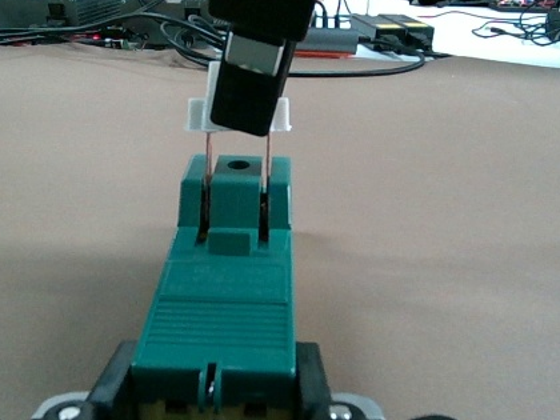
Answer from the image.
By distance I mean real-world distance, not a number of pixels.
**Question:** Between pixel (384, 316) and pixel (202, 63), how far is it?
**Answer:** distance from pixel (202, 63) to pixel (384, 316) is roughly 16.3 inches

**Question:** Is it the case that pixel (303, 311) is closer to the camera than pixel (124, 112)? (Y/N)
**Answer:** Y

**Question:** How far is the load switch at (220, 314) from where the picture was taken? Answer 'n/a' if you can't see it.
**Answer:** The depth of the load switch at (220, 314) is 5.9 inches.

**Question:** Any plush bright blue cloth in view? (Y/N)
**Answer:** N

